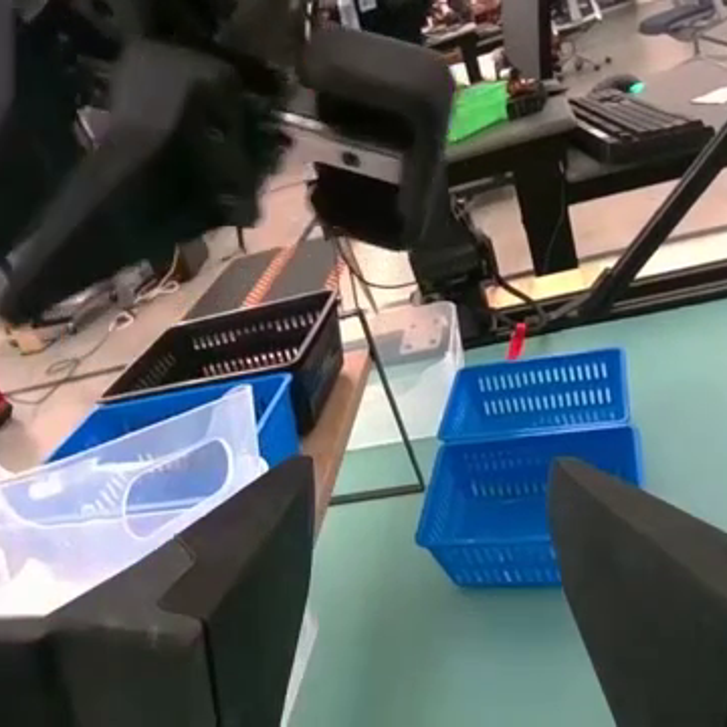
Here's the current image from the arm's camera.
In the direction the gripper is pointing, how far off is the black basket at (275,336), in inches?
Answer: 15.3 inches.
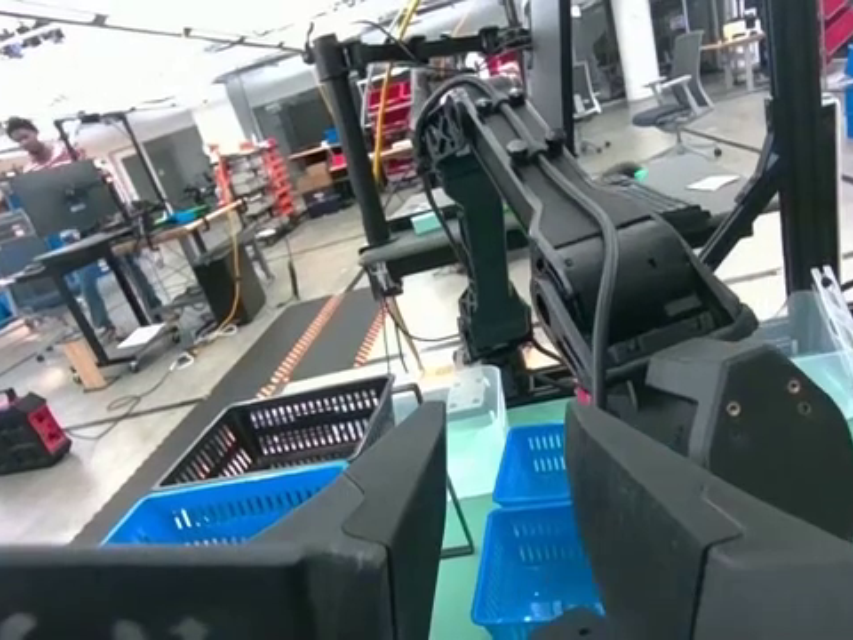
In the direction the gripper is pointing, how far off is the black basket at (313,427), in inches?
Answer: 12.6 inches.
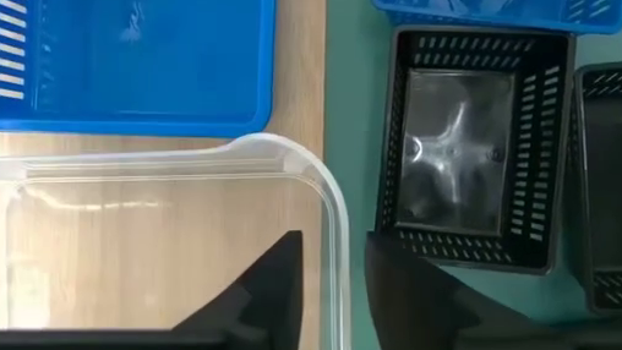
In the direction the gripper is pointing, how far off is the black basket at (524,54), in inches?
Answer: 7.5 inches.
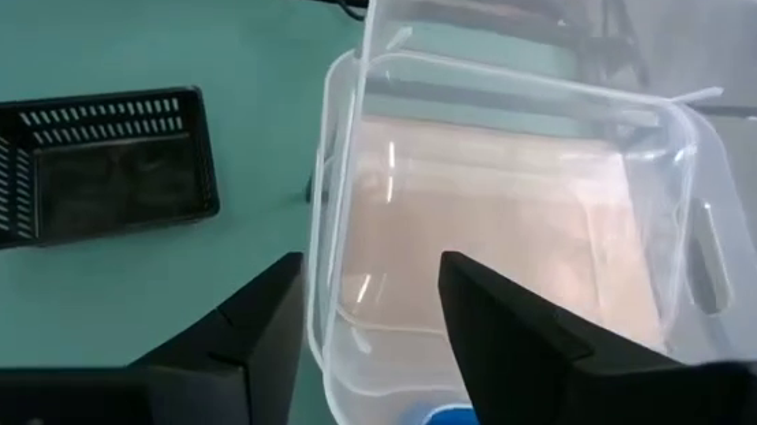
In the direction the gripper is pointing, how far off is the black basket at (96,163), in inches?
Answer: 10.5 inches.
